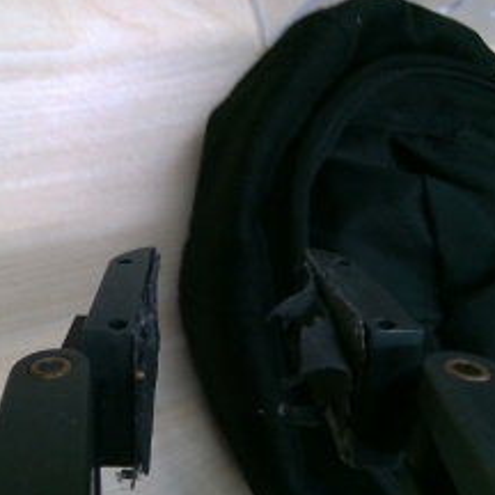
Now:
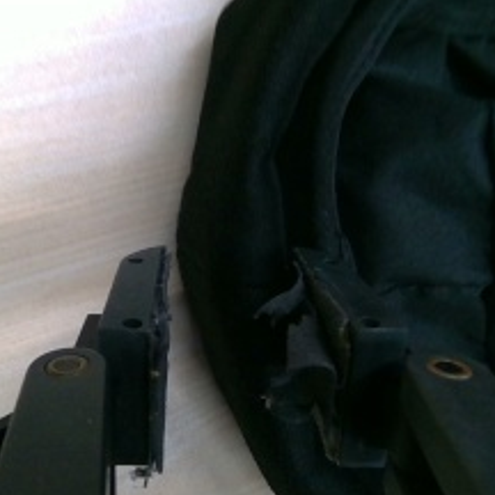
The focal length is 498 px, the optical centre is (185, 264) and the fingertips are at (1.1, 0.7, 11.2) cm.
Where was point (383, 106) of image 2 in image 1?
[342, 180]
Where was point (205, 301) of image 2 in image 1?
[206, 331]
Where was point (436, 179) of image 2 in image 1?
[388, 235]
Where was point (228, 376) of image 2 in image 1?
[225, 399]
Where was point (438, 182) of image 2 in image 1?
[390, 236]
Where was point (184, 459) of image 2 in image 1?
[171, 484]
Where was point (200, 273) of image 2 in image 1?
[202, 309]
